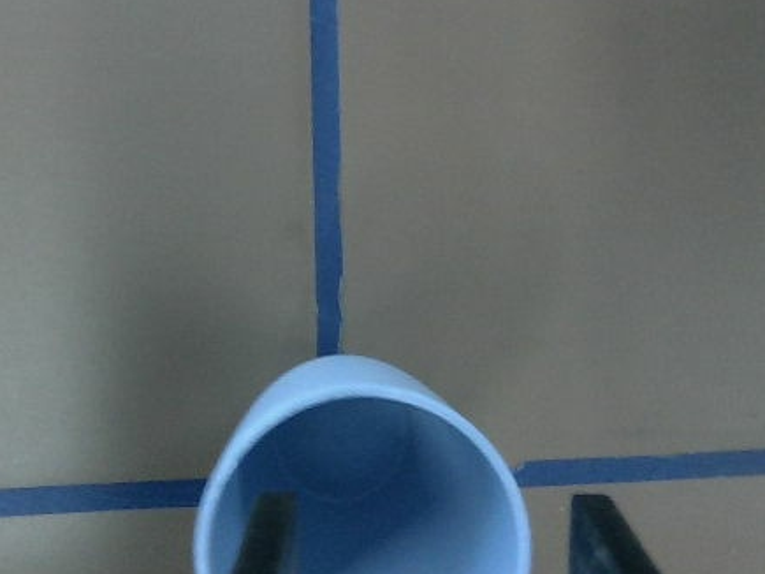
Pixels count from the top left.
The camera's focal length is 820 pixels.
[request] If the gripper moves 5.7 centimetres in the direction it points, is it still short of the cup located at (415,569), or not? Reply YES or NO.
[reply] YES
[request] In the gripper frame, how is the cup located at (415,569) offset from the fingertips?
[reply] right 0.1 centimetres, down 4.6 centimetres, forward 7.5 centimetres
